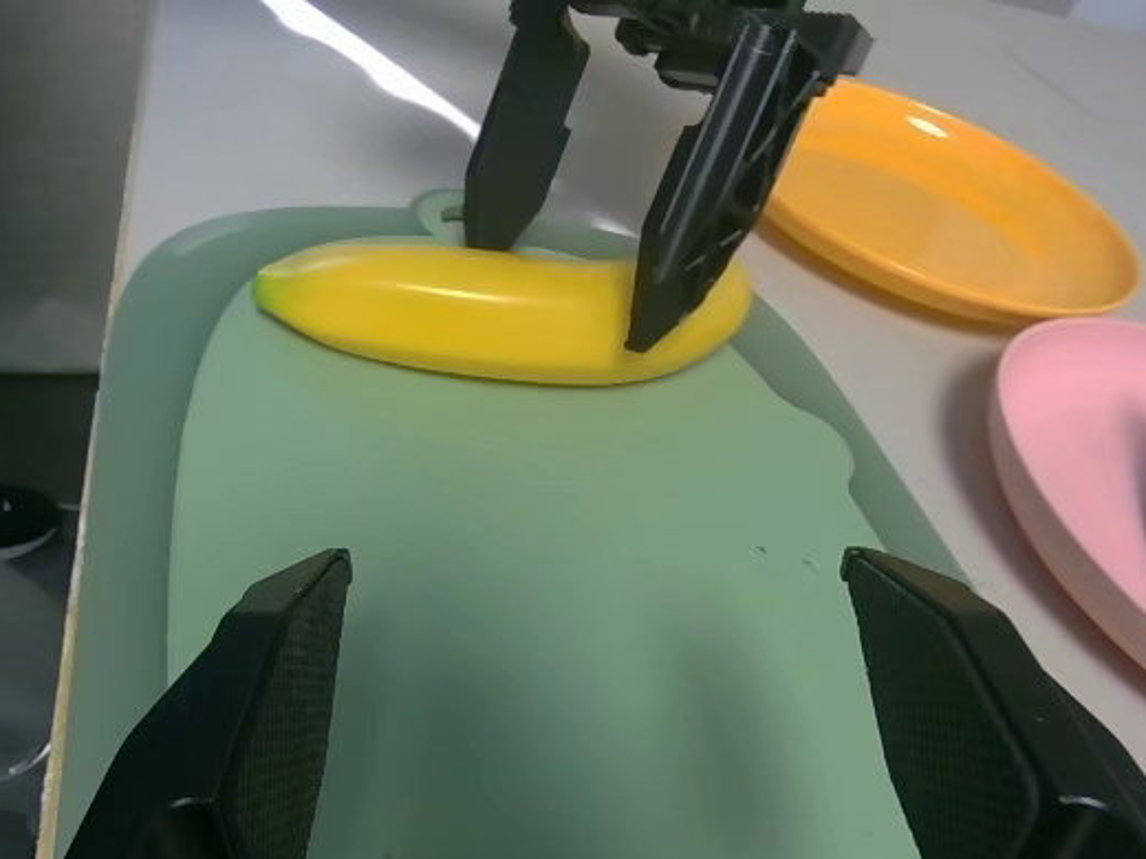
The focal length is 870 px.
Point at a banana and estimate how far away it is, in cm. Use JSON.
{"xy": [422, 307], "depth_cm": 24.1}
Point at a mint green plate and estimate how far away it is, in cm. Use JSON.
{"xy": [604, 727], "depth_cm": 18.9}
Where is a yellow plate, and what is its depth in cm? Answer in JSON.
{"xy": [942, 214], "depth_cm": 40.9}
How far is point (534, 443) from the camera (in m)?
0.242
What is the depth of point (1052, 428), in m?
0.291
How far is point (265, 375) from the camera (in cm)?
23.3
